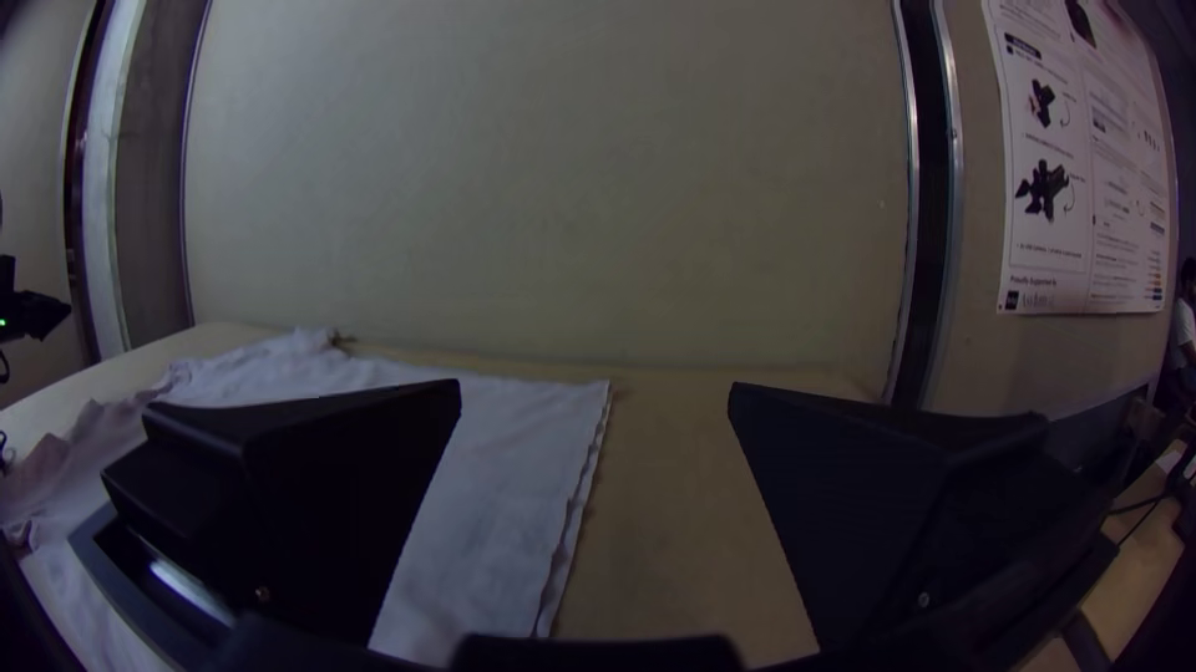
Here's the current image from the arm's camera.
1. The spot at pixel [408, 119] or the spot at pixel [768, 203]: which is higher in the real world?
The spot at pixel [408, 119].
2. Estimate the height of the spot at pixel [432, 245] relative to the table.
Approx. 15 cm.
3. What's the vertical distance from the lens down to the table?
Approx. 21 cm.
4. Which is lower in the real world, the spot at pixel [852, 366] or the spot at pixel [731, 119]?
The spot at pixel [852, 366].
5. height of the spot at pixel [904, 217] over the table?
Approx. 22 cm.
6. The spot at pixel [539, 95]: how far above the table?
Approx. 36 cm.
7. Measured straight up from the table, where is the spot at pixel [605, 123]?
Approx. 32 cm.
